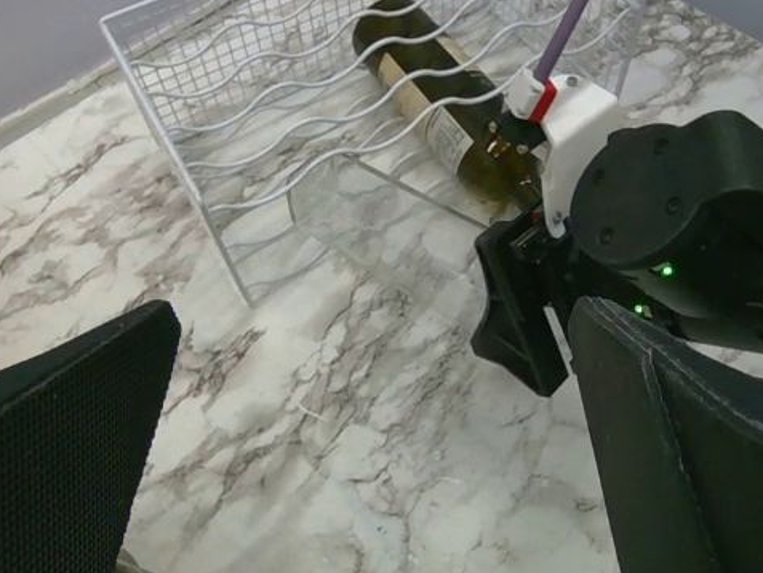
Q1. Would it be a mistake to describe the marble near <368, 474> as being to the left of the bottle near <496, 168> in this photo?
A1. No

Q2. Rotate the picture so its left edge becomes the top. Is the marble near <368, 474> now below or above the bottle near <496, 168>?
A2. Above

